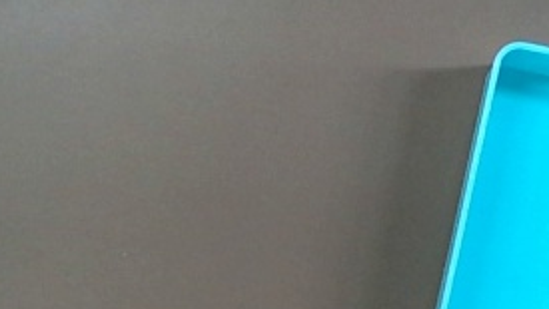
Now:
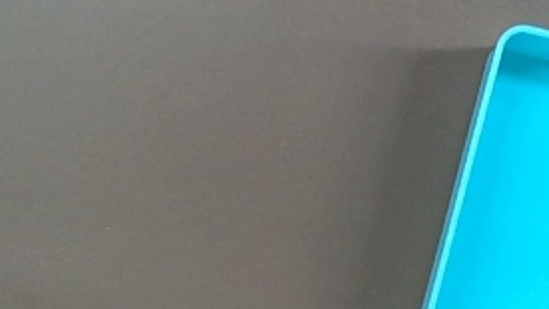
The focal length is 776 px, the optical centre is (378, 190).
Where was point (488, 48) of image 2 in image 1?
[486, 66]
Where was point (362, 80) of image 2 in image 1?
[365, 102]
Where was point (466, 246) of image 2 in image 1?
[473, 259]
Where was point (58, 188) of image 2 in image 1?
[75, 217]
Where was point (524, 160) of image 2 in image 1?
[526, 173]
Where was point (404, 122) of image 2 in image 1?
[407, 141]
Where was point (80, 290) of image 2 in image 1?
out of view
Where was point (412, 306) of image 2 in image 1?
out of view
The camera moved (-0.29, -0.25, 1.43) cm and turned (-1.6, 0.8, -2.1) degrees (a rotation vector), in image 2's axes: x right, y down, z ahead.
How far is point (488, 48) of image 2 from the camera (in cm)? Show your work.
Same point in image 1: (486, 66)
Lens distortion: small
With the camera's turn undone = (486, 66) rotated by (1.6, -0.8, 2.1) degrees = (480, 48)
Disparity in x = 480 - 488 = -8 px, too small to triangulate
Depth by eye: about 54.0 cm
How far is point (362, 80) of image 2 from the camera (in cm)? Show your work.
Same point in image 1: (365, 102)
Lens distortion: small
With the camera's turn undone = (365, 102) rotated by (1.6, -0.8, 2.1) degrees = (358, 79)
Disparity in x = 358 - 362 = -4 px, too small to triangulate
Depth by eye: about 54.4 cm
